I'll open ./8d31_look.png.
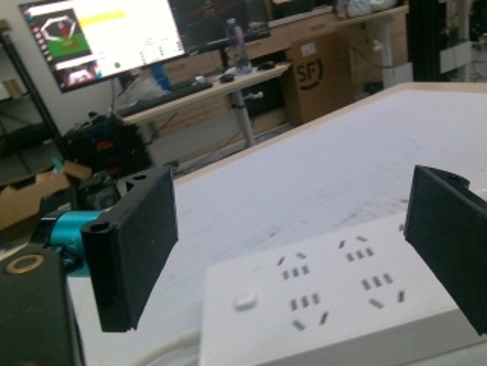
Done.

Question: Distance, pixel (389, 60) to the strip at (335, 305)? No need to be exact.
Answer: Measured in 3D, the distance from pixel (389, 60) to the strip at (335, 305) is 2.3 meters.

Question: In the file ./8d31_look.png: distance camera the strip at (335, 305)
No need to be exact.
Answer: The depth of the strip at (335, 305) is 0.2 meters.

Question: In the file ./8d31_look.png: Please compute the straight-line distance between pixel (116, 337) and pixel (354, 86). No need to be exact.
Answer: The real-world distance between pixel (116, 337) and pixel (354, 86) is approximately 2.9 meters.

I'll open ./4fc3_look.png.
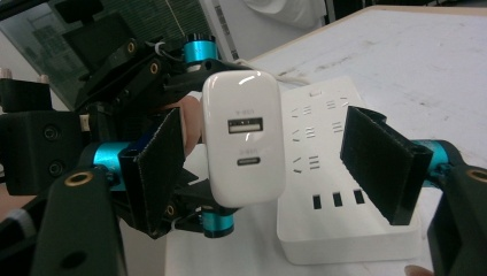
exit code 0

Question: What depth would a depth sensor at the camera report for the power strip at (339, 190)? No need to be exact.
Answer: The camera's distance to the power strip at (339, 190) comes out to 0.2 meters.

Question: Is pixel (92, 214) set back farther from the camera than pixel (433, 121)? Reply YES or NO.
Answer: NO

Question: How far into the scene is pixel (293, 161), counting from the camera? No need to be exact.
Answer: Pixel (293, 161) has a depth from the camera of 0.2 meters.

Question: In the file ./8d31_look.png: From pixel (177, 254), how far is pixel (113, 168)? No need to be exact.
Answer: The segment joining pixel (177, 254) and pixel (113, 168) has a length of 2.5 meters.

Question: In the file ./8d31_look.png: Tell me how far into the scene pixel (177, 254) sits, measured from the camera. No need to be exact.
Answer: The range from the camera to pixel (177, 254) is 0.3 meters.

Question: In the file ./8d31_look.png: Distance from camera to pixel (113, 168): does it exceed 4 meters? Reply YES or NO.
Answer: NO

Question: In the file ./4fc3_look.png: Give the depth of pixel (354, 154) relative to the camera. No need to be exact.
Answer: Pixel (354, 154) is at a depth of 0.1 meters.

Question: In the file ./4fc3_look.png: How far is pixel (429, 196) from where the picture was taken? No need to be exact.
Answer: The distance from the camera to pixel (429, 196) is 0.2 meters.

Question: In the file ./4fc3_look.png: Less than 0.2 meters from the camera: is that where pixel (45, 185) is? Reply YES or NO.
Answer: YES

